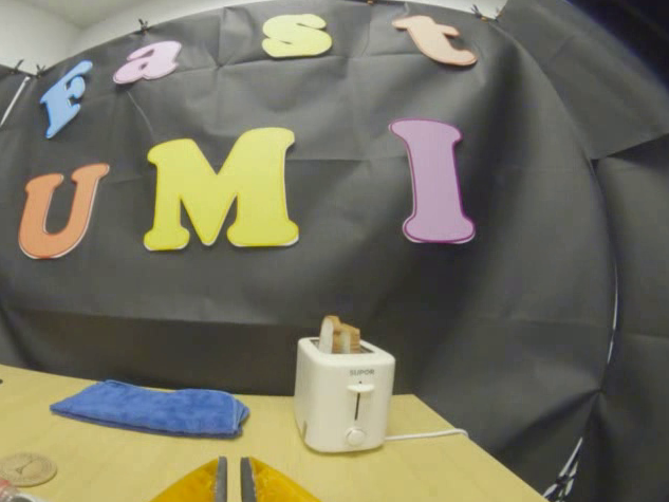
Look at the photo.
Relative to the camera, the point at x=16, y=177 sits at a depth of 83.0cm.
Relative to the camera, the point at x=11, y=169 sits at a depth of 83.0cm.
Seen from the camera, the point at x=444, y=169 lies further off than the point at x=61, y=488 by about 53.1cm.
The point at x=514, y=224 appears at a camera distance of 74.2cm.
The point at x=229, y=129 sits 80.1cm from the camera.
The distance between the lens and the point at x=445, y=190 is 73.5cm.
